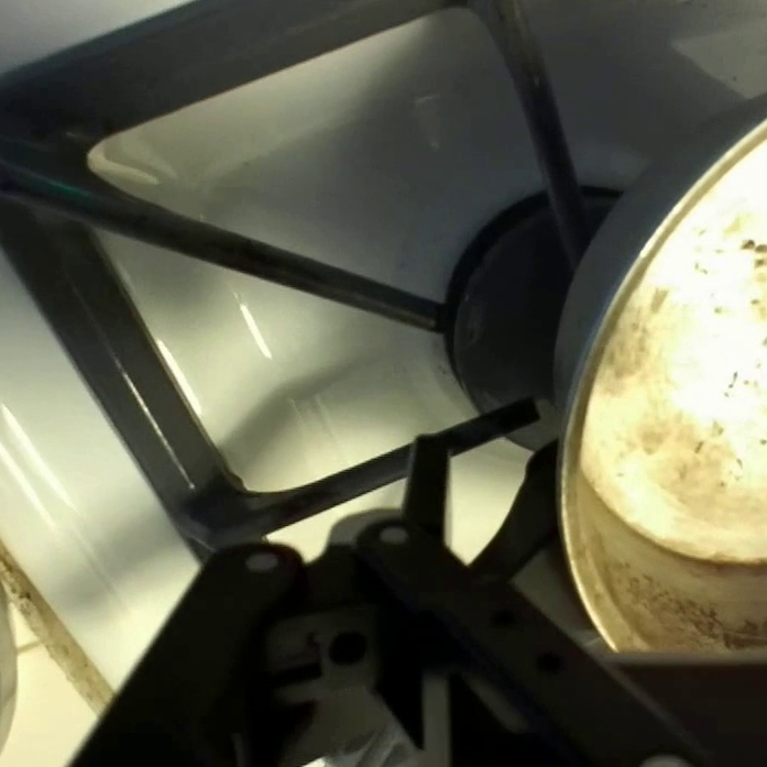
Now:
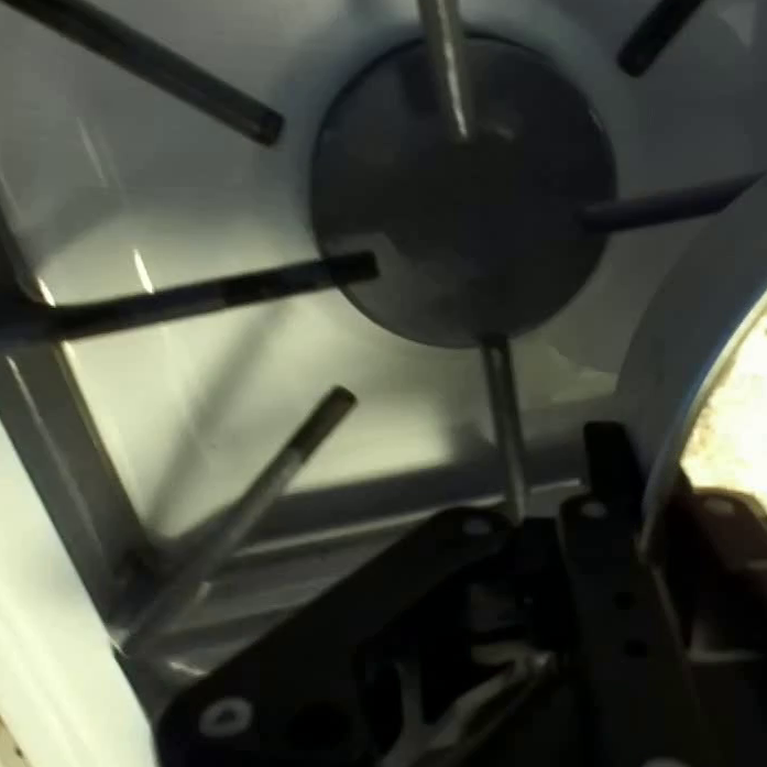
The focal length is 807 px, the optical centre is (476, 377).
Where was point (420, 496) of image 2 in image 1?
hidden
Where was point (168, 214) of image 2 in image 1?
[330, 386]
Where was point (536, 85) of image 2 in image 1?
hidden
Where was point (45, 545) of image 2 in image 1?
hidden
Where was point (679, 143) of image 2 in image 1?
hidden
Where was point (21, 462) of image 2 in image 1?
hidden
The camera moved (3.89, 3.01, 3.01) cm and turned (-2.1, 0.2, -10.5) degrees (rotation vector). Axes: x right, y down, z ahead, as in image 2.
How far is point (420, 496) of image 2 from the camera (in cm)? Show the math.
Same point in image 1: hidden, so can't triangulate
Estimated depth ≈ 26.1 cm
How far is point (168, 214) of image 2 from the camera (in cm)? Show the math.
Same point in image 1: (330, 386)
Lens distortion: small
With the camera's turn undone = (330, 386) rotated by (2.1, -0.2, 10.5) degrees = (330, 330)
Parallax in x = 330 − 168 = 162 px
Pixels from centre = 330 − 476 = -146 px
Depth = (focal length × move right − pixels from centre × move ahead) ÷ parallax = (807 × 3.89 − (-146) × 3.01) ÷ 162 = (3139.23 − (-439.46)) ÷ 162 = 3578.69 ÷ 162 = 22.1 cm
